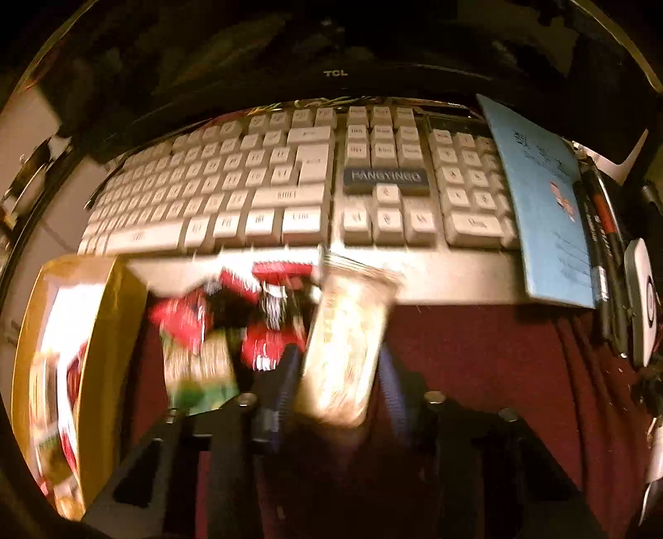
Report the depth value at the spot at pixel [331, 423].
=> Somewhere near 4.1 in.
Distance of the spot at pixel [337, 400] from the lens?
=> I'd estimate 4.2 in.
What's the depth of the spot at pixel [286, 211] in this frame?
=> Its depth is about 5.8 in.
At what distance from the camera does the spot at pixel [452, 431] appear?
=> It's roughly 2.4 in from the lens.
